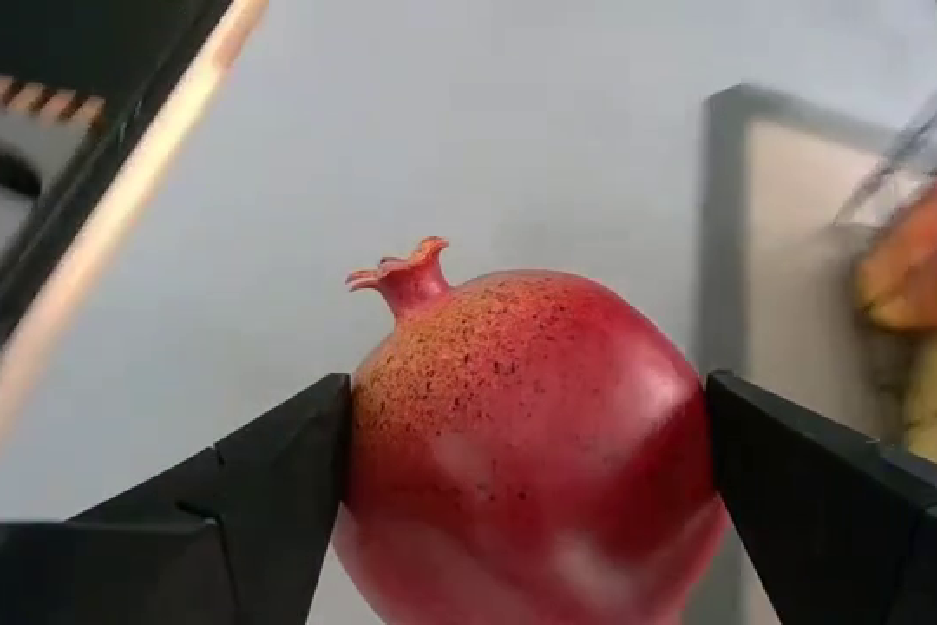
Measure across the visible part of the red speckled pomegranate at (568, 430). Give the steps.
Actual size ≈ 6.0 cm
Endpoints: (353, 430), (707, 430)
Size in pixels = 707 - 353 = 354 px
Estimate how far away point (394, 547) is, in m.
0.088
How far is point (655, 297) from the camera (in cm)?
25.0
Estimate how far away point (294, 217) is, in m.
0.239
